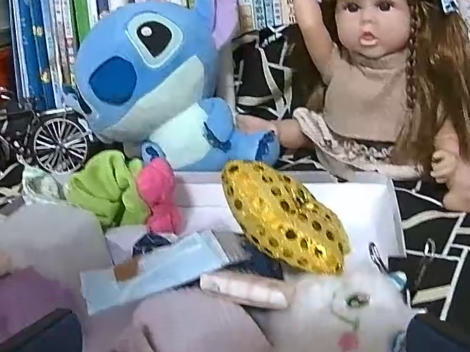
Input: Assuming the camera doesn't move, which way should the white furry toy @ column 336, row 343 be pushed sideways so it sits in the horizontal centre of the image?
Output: Left.
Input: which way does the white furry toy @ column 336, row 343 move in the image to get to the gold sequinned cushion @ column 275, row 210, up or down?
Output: Up.
